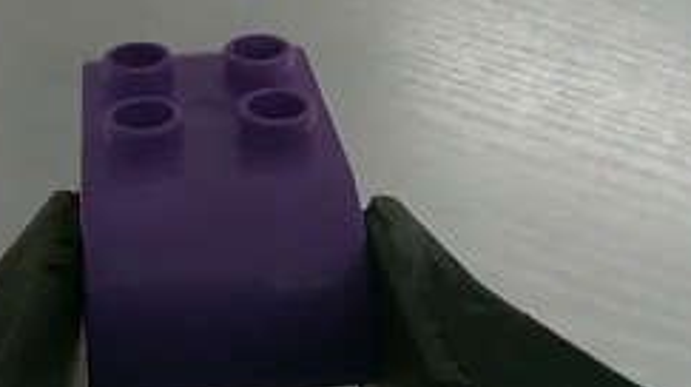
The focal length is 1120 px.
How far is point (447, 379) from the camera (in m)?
0.09
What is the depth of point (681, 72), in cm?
30.4
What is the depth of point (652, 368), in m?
0.31
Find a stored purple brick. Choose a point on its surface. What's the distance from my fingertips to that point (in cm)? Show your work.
Where the fingertips would meet: pixel (229, 227), depth ≈ 14.9 cm
Stored purple brick: pixel (220, 214), depth ≈ 12.7 cm
Ahead = object depth − fingertip depth = 12.7 − 14.9 = -2.2 cm
Right of the fingertips ≈ -0.1 cm
Down from the fingertips ≈ -0.5 cm
Distance = √(ahead² + right² + down²) = √((-2.2)² + (-0.1)² + (-0.5)²) = 2.3 cm
